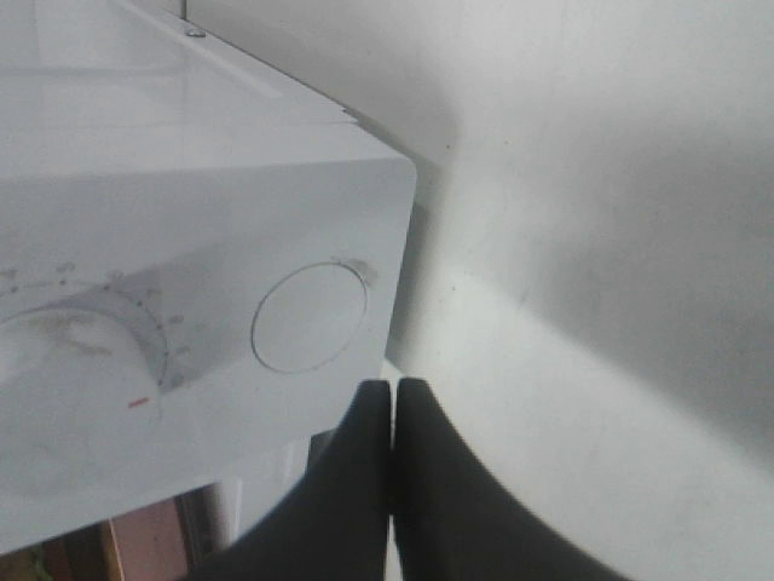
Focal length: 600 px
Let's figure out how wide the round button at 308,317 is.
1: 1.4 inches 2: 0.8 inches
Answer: 1
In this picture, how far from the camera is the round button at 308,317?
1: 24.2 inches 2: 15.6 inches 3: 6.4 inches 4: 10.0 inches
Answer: 3
